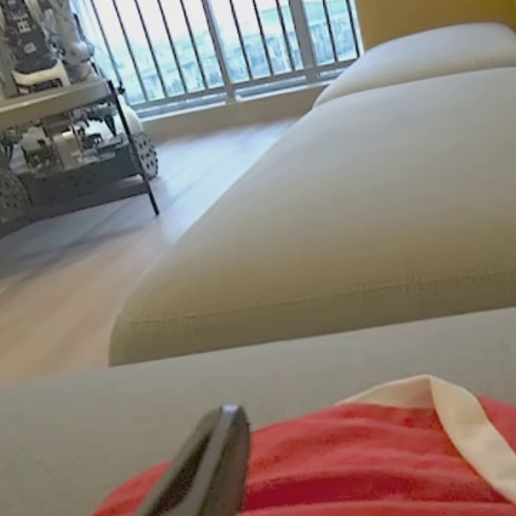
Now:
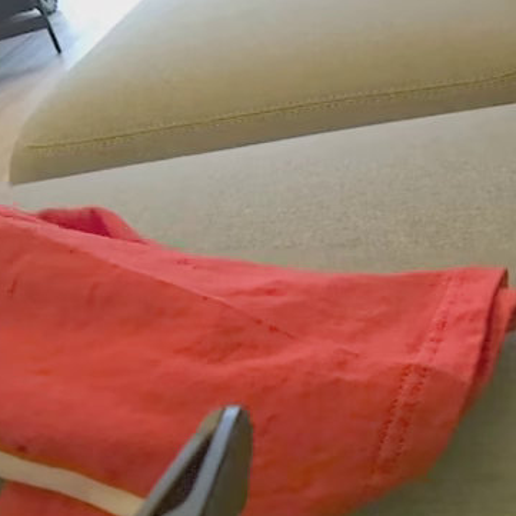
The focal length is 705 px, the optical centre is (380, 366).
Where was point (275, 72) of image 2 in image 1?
[363, 255]
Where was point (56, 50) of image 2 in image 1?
[154, 212]
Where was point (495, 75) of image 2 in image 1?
out of view
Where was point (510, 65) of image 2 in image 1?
out of view
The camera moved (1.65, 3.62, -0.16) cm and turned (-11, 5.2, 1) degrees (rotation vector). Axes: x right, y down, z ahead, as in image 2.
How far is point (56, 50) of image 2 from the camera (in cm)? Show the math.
Same point in image 1: (154, 212)
Lens distortion: small
With the camera's turn undone = (154, 212) rotated by (11, -5.2, -1) degrees = (59, 58)
Parallax in y = 58 - 50 = 8 px, too small to triangulate
Depth by eye: about 229.4 cm
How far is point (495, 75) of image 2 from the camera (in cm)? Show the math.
Same point in image 1: out of view, so can't triangulate
Depth by eye: about 62.1 cm
